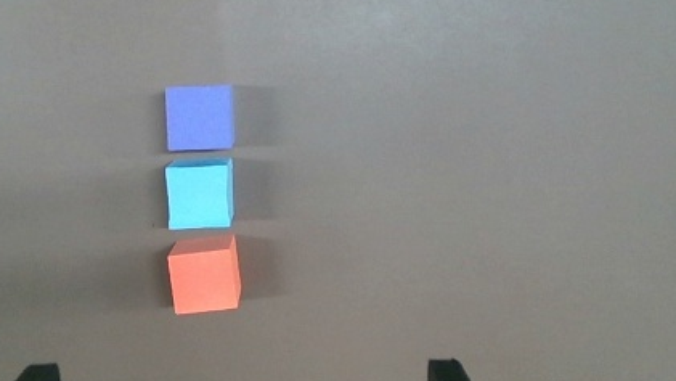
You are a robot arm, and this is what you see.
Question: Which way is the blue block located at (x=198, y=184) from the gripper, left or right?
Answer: Left.

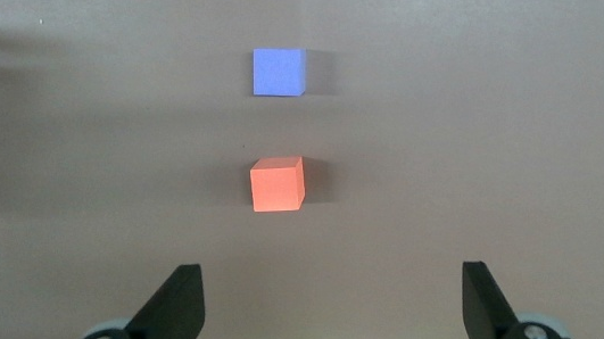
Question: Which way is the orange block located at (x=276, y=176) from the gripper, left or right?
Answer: Left.

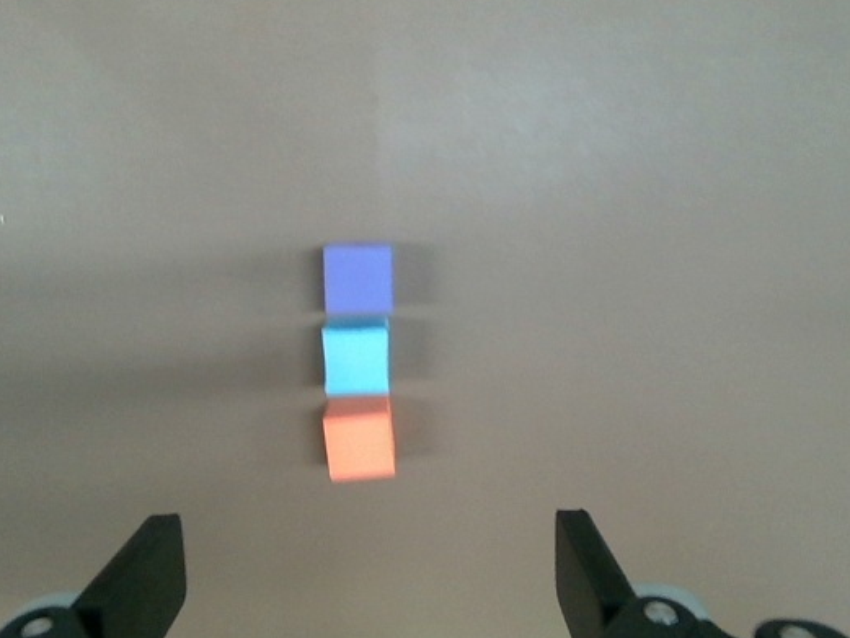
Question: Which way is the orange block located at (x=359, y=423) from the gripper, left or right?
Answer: Left.

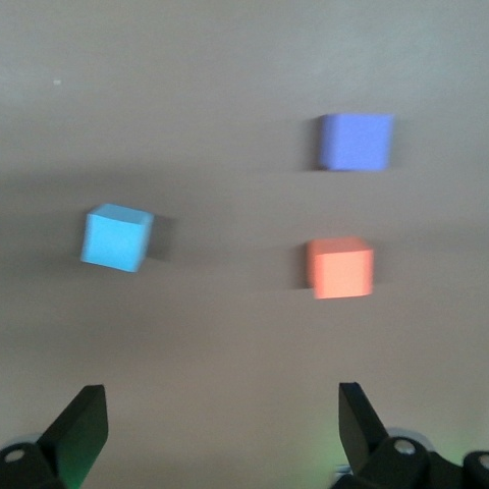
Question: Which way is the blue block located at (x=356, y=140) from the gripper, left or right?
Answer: Right.

